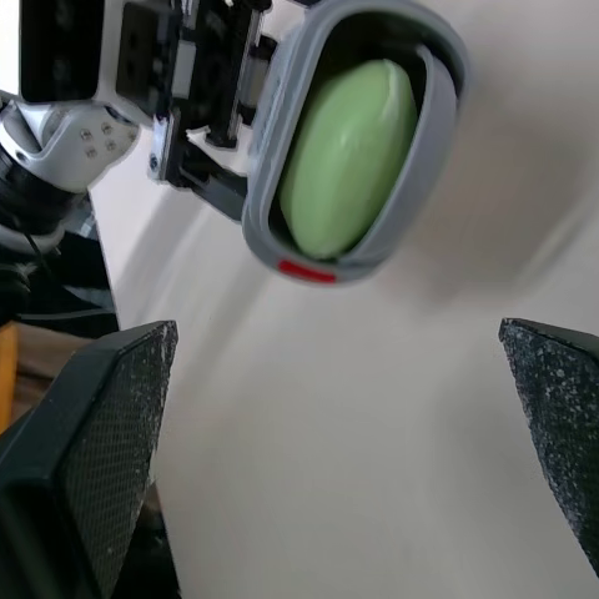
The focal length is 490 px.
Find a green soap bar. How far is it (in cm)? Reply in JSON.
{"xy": [356, 134], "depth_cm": 11.0}
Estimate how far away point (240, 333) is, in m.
0.26
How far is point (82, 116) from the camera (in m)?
0.26
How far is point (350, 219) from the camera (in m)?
0.12
